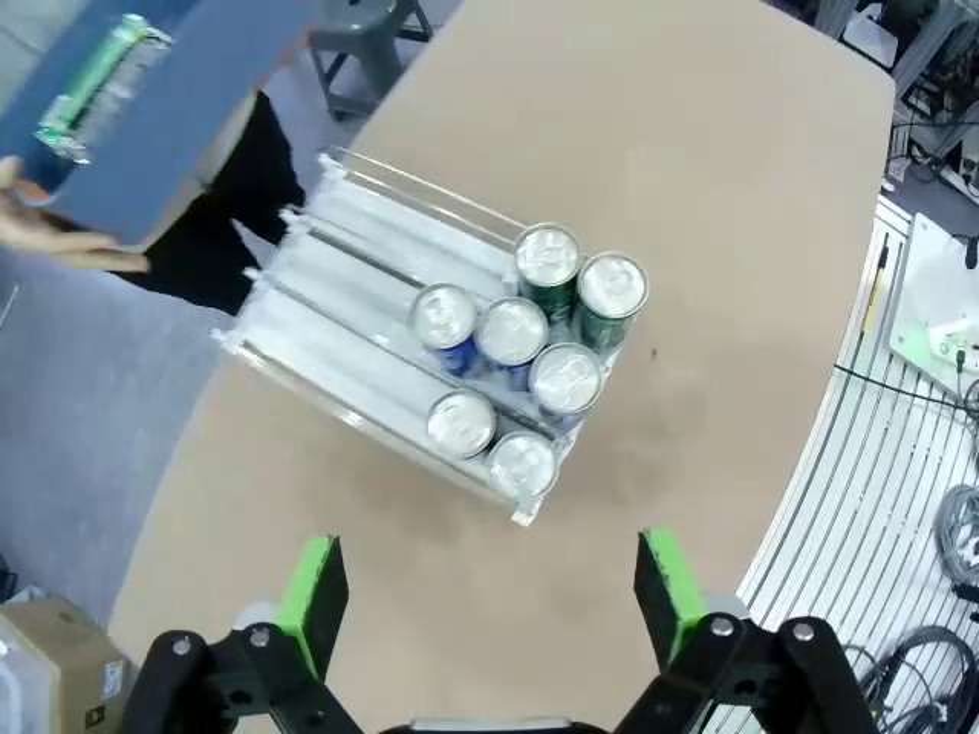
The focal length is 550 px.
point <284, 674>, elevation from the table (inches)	17
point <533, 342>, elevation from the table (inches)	6
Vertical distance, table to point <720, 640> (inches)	17
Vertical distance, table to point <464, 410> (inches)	5
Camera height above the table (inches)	21
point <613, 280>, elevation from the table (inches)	6
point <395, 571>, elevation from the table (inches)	0
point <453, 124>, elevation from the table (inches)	0
